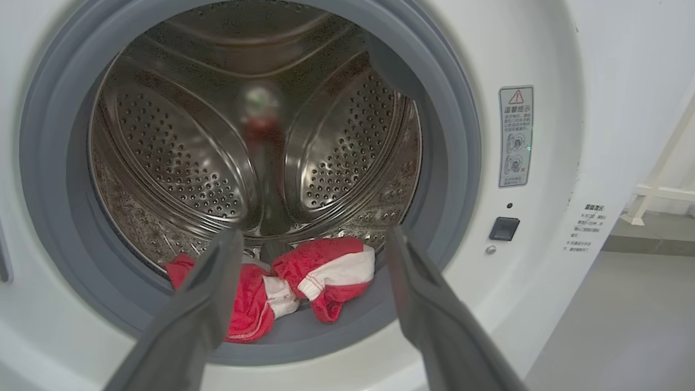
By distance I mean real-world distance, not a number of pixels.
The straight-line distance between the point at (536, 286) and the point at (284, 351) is 24 cm.
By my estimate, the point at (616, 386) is 85 cm from the camera.
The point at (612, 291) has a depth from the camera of 118 cm.
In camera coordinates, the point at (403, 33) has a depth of 23 cm.
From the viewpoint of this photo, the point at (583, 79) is 26 cm away.
